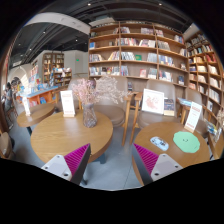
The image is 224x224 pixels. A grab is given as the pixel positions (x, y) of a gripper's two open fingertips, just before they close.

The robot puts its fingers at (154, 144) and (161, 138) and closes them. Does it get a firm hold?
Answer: Yes

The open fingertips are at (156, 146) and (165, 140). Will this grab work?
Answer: Yes

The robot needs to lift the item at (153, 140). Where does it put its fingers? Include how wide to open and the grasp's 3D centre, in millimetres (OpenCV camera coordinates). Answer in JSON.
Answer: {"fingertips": [[156, 146], [163, 139]], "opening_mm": 85, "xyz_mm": [258, 167, 396]}

